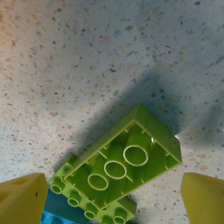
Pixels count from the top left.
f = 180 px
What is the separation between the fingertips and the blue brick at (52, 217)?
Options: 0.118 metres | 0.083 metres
0.083 metres

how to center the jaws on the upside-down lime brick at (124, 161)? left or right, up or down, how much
right 0.006 metres and up 0.006 metres

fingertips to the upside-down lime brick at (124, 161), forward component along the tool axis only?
0.009 metres

